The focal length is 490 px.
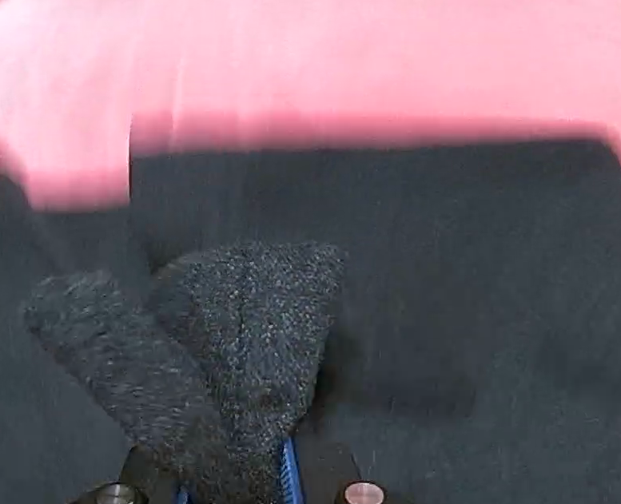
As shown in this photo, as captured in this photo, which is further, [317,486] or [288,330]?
[288,330]

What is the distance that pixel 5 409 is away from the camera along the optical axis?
0.583ft

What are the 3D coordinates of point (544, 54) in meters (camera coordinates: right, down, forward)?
(0.215, -0.175, 0.382)

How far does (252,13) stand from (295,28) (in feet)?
0.220

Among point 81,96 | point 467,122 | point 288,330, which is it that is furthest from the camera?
point 81,96

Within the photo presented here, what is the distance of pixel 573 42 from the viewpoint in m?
0.402

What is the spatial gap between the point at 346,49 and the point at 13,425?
0.361 metres

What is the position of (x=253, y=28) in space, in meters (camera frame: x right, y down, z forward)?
(-0.048, -0.211, 0.429)

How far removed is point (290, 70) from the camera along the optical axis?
14.46 inches

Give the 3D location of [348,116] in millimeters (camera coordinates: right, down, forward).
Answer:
(26, -90, 320)

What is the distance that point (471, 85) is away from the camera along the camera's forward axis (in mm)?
343

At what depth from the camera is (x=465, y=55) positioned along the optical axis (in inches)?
14.81

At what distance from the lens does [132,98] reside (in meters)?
0.361

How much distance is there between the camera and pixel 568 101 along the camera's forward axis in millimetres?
331

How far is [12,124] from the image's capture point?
0.364 meters

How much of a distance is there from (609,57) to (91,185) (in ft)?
1.536

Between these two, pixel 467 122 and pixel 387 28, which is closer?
pixel 467 122

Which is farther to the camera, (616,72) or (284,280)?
(616,72)

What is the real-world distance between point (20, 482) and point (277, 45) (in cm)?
37.5

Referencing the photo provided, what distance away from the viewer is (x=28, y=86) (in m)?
0.410

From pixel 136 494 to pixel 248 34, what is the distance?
1.386 feet

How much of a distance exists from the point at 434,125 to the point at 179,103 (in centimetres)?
18.5

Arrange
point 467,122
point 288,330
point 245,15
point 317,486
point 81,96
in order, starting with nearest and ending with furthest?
point 317,486 < point 288,330 < point 467,122 < point 81,96 < point 245,15
